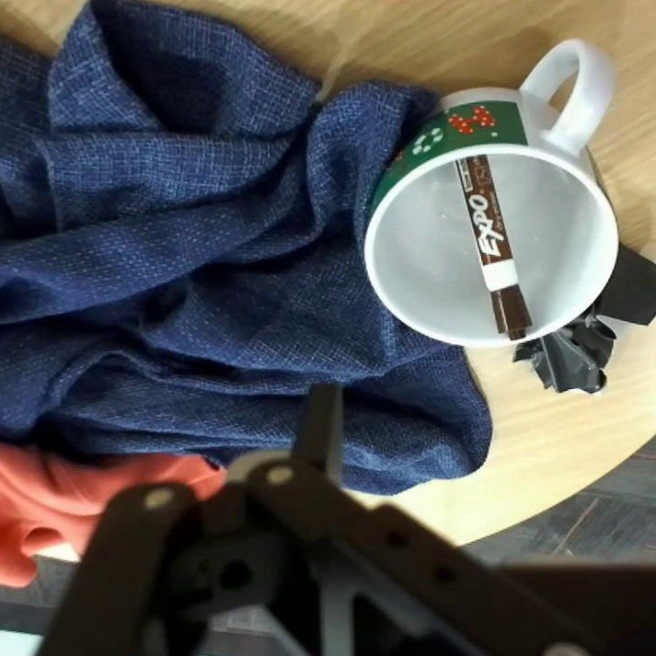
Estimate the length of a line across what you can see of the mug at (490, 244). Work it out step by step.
Physical size ≈ 12.8 cm
Edges: (487, 87), (493, 346)
Apparent size = √((493 - 487)² + (346 - 87)²) = 259 px
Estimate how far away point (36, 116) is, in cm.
35.1
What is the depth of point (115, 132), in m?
0.339
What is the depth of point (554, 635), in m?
0.072
